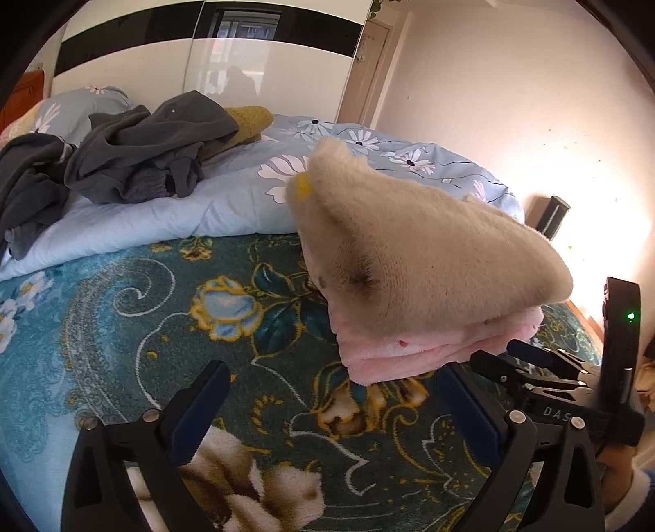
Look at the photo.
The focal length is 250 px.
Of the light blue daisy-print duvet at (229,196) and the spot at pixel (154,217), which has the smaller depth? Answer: the spot at pixel (154,217)
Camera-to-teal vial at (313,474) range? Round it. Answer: I don't see a teal vial.
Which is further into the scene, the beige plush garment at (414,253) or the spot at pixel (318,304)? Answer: the spot at pixel (318,304)
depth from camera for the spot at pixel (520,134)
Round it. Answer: 45 inches
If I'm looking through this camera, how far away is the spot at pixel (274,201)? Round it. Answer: 13 inches
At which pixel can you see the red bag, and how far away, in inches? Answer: I don't see a red bag.
